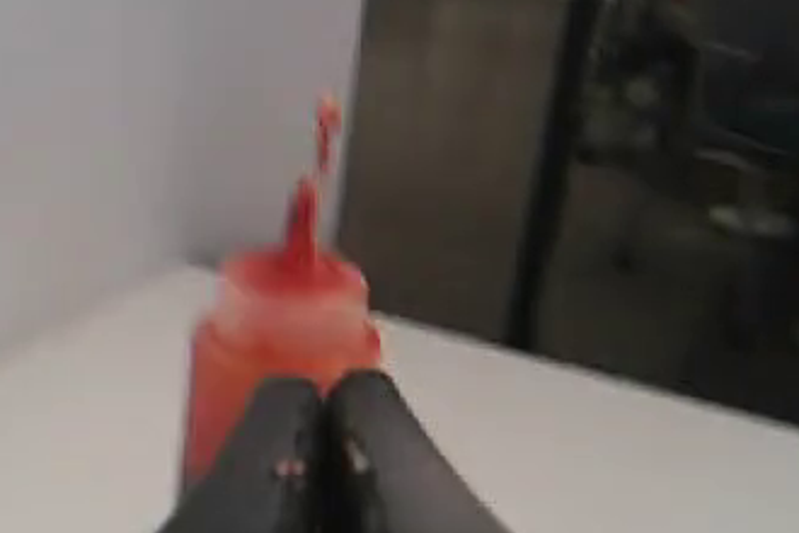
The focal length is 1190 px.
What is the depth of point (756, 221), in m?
3.378
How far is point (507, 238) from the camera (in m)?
3.157
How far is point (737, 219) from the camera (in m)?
3.419
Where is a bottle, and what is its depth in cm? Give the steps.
Location: (291, 308)
Edges: (219, 291), (366, 303)
Size in pixels = √((366 − 219)² + (303 − 291)²) = 147 px
True size ≈ 5.2 cm
Distance = focal length × true size / size in pixels = 1190 × 5.2 / 147 = 42.1 cm
